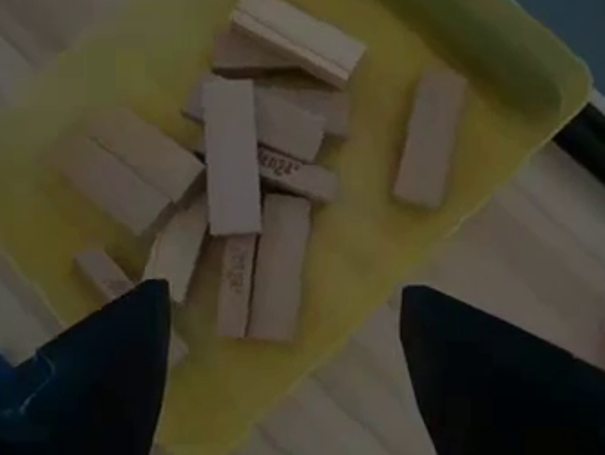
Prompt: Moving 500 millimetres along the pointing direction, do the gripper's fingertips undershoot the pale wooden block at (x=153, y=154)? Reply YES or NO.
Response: NO

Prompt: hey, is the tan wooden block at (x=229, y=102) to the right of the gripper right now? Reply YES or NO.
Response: NO

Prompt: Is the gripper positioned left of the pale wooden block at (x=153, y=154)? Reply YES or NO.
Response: NO

